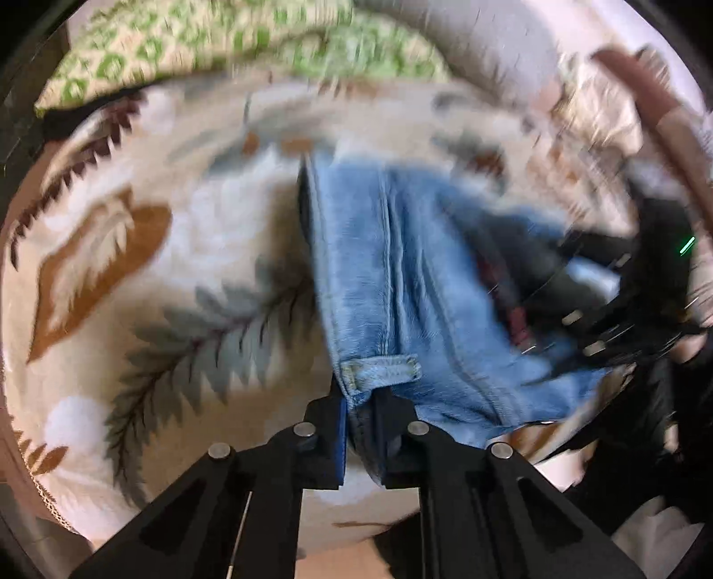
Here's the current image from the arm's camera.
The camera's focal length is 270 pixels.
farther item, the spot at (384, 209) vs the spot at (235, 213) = spot at (235, 213)
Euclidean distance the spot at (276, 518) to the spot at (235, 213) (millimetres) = 180
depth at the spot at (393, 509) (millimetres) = 141
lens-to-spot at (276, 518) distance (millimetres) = 46
